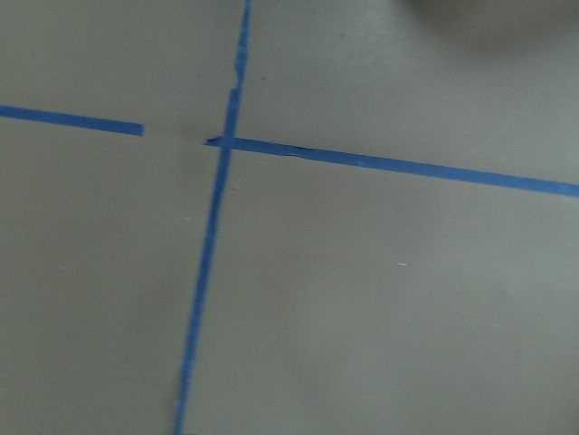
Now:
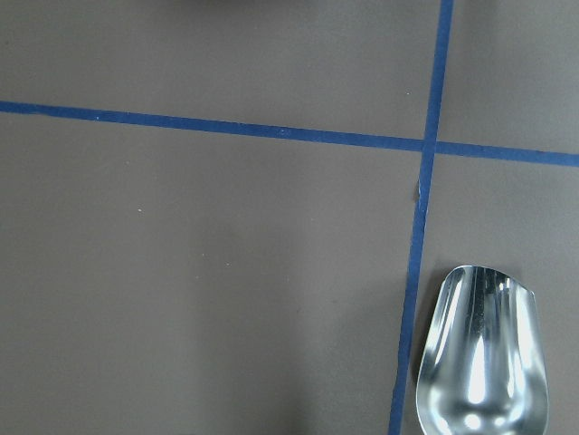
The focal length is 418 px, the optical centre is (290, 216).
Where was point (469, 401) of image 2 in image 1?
out of view
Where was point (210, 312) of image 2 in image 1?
[480, 377]
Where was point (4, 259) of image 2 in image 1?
[244, 313]
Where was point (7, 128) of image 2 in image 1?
[256, 169]
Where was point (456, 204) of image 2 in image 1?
out of view
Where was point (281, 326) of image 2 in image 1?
[558, 394]
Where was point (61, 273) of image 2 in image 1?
[312, 330]
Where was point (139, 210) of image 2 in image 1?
[404, 264]
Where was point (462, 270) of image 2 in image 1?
out of view
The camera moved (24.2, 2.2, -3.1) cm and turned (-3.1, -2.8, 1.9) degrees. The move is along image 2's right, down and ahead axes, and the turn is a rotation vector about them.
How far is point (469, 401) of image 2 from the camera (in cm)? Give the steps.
In image 1: out of view, so can't triangulate
Estimated depth ≈ 32.5 cm
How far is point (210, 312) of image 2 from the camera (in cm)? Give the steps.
In image 1: (480, 377)
Lens distortion: small
Corrected for the turn = (480, 377) rotated by (3.1, 2.8, -1.9) degrees = (506, 348)
Disparity in x = 506 - 210 = 296 px
Pixels from centre = 506 - 290 = 216 px
Depth = (focal length · move right - pixels from centre · move ahead) / disparity = (418 · 24.2 - 216 · (-3.1)) / 296 = (10115.6 - (-669.6)) / 296 = 10785.2 / 296 = 36.4 cm
